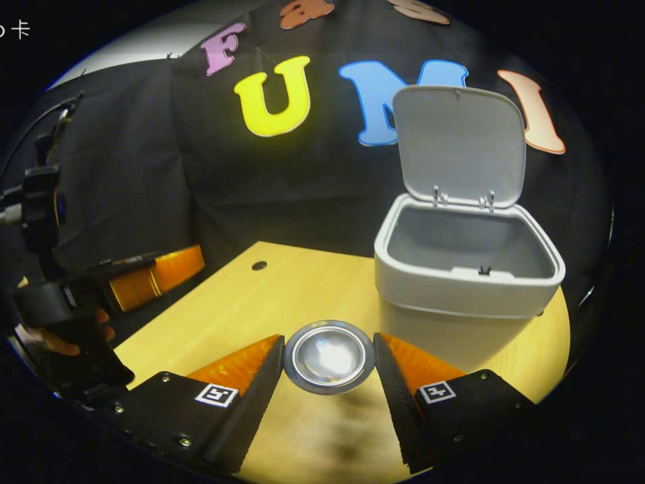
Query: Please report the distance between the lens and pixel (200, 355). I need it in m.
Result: 0.364 meters
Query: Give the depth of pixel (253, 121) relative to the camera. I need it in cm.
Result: 53.8 centimeters
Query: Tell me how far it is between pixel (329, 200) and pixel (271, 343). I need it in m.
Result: 0.553 meters
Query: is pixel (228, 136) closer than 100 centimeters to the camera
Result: yes
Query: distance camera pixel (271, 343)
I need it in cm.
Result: 12.4 centimeters
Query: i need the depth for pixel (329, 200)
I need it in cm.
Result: 63.1 centimeters
